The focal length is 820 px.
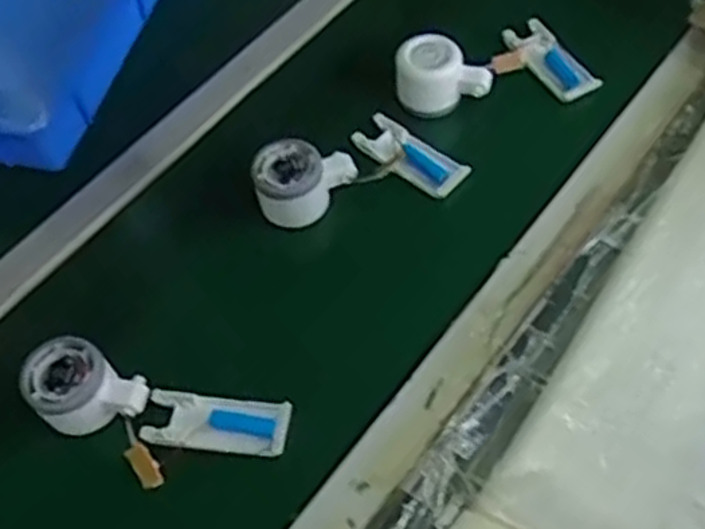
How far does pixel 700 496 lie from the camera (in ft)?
1.802

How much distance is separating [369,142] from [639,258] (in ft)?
0.829

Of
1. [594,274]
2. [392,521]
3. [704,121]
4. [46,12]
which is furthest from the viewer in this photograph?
[46,12]

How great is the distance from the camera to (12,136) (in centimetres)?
75.5

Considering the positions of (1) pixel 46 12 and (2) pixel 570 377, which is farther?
(1) pixel 46 12

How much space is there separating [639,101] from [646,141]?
0.050 metres

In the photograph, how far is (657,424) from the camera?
1.881 ft

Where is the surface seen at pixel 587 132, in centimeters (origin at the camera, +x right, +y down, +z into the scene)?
(21.1, -11.9, 72.9)

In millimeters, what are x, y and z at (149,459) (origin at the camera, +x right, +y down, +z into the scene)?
(-143, 138, 580)

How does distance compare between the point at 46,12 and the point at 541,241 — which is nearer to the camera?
the point at 541,241

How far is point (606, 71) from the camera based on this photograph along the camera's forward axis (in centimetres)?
73.5

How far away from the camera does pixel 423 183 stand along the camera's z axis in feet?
2.284

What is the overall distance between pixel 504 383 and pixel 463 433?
50 millimetres

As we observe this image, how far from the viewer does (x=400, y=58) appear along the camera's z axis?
2.401ft

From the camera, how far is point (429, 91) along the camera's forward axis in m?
0.733

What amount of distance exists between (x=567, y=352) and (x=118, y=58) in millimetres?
506

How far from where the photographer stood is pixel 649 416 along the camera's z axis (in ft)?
1.893

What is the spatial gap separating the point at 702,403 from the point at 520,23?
0.407 meters

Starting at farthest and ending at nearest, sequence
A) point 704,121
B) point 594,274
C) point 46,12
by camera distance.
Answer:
1. point 46,12
2. point 704,121
3. point 594,274

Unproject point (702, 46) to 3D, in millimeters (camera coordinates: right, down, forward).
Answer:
(319, -199, 737)

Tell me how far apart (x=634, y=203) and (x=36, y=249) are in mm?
502

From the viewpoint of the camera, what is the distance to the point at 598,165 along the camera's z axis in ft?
2.260

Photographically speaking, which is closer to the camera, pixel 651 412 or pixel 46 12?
pixel 651 412
